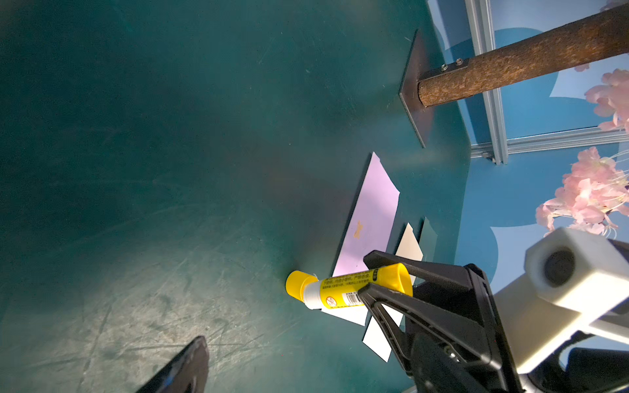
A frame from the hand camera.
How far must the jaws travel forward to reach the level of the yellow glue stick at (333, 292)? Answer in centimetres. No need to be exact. Something like 7 cm.
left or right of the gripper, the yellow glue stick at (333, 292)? right
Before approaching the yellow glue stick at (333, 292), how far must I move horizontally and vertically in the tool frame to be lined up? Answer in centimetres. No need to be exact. Move the gripper 2 cm right and 5 cm down.
